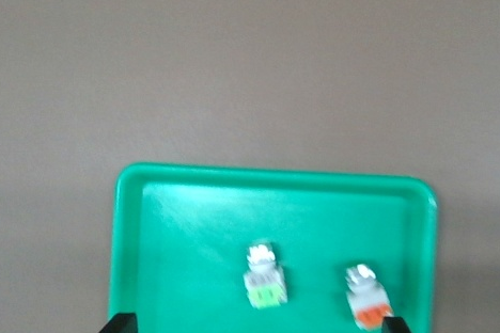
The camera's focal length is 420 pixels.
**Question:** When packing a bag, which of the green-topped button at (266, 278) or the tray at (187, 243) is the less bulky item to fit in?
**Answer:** The green-topped button.

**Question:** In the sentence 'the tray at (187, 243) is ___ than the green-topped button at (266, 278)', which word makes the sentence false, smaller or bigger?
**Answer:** Smaller.

